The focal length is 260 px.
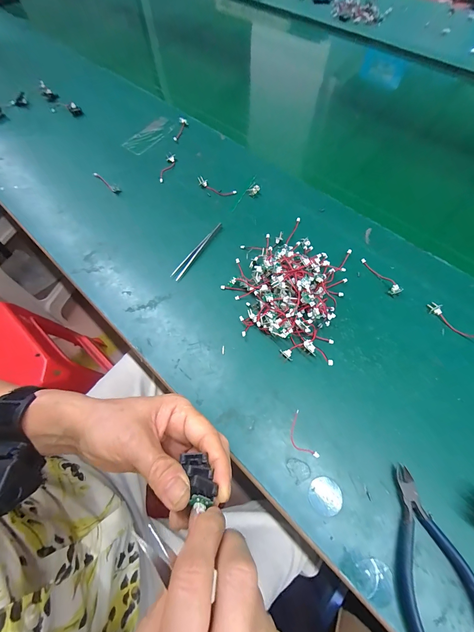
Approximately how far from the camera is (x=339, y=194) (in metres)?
0.394

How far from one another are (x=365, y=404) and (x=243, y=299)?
0.172 metres

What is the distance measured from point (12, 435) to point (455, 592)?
1.265ft

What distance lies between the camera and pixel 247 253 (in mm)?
354

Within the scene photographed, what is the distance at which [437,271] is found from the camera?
0.338 metres

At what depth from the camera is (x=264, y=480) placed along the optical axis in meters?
0.239

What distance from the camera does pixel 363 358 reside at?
0.288m

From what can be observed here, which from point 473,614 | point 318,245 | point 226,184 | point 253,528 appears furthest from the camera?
point 253,528

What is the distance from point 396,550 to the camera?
0.709 ft

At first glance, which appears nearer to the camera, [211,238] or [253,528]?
[211,238]

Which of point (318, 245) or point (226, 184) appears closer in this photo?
point (318, 245)

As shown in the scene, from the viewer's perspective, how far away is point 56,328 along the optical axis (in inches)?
34.76

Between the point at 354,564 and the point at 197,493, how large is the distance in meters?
0.155

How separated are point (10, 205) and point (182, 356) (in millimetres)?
390

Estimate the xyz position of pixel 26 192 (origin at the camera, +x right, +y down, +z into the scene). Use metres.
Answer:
(-0.349, -0.204, 0.433)

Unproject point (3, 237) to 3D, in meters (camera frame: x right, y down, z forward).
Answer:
(-0.780, -0.263, 0.876)

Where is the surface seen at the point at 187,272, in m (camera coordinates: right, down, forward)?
(-0.064, -0.057, 0.340)

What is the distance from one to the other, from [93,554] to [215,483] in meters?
0.208

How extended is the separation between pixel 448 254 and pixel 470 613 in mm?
360

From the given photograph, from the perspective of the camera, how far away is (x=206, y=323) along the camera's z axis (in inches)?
12.10

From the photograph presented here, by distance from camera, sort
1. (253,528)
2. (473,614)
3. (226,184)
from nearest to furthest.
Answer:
(473,614), (226,184), (253,528)

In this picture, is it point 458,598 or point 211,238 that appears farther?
point 211,238

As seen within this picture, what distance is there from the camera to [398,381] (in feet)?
0.906
